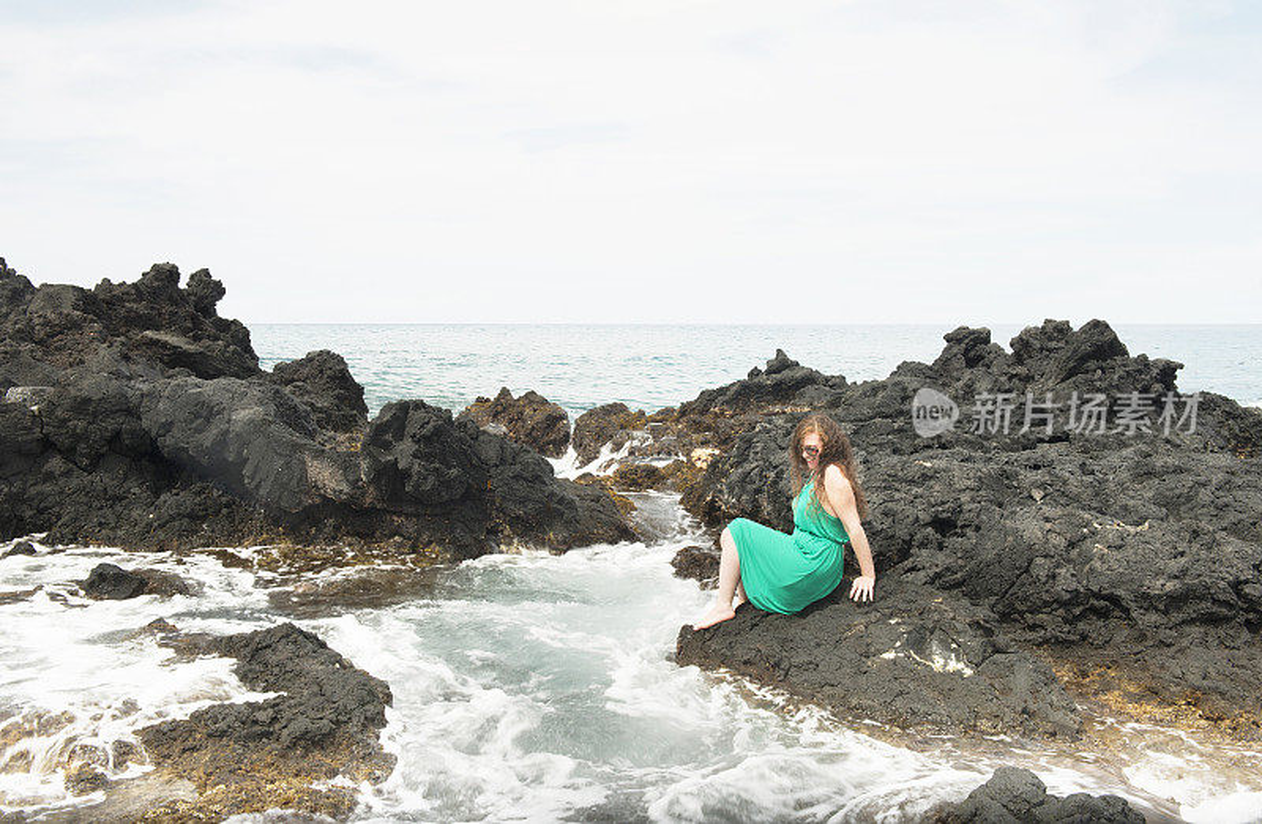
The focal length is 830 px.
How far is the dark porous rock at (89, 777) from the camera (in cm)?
432.0
